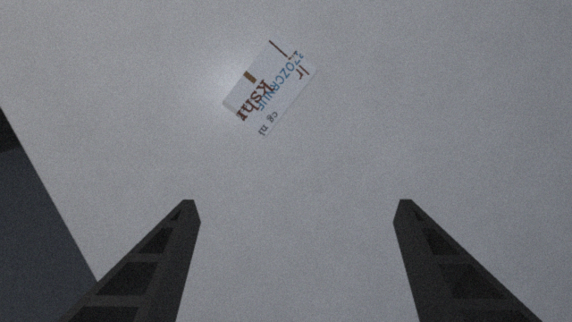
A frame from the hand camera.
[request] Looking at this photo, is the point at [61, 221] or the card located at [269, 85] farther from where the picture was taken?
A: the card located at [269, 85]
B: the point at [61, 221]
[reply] B
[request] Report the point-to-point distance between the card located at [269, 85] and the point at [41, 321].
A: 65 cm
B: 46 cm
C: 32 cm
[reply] A
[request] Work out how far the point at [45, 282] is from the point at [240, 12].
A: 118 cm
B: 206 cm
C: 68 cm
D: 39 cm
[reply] C
